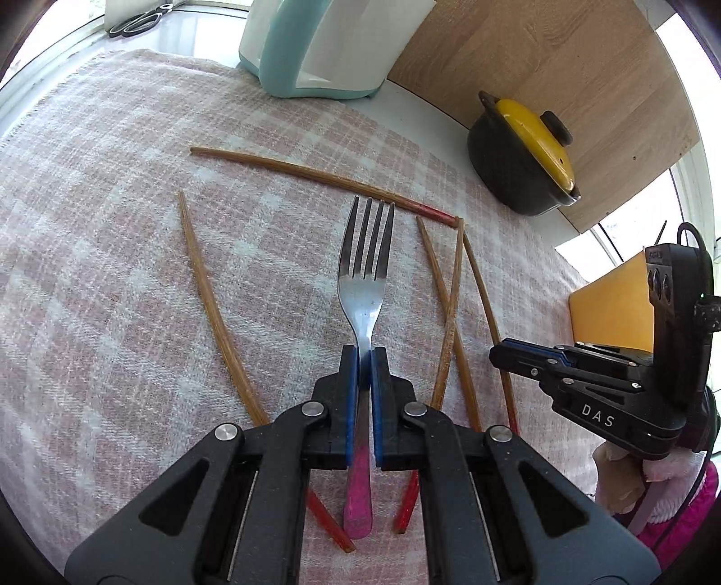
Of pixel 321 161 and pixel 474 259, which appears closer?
pixel 321 161

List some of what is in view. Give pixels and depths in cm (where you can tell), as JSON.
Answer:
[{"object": "steel fork", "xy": [366, 266], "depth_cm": 14.3}, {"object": "pink checked cloth", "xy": [112, 224]}]

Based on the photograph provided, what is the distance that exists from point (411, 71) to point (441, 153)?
153 millimetres

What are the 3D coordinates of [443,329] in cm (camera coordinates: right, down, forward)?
(5.6, 3.0, 18.1)

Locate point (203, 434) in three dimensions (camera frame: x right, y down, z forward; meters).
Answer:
(-0.073, 0.069, 0.099)

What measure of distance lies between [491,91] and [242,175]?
35.8 centimetres

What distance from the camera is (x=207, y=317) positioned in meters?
0.121

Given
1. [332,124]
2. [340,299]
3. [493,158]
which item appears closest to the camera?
[340,299]

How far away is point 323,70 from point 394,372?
0.243m

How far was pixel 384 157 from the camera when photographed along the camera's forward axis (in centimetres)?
21.8

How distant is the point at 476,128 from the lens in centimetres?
27.7

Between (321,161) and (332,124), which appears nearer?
(321,161)

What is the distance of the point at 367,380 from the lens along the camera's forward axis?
0.112m

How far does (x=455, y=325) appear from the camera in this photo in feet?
0.614

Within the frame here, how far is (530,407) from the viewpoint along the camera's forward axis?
0.195 meters

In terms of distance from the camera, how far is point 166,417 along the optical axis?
0.307ft

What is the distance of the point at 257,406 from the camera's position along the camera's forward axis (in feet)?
0.375

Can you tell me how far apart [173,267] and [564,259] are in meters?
0.457
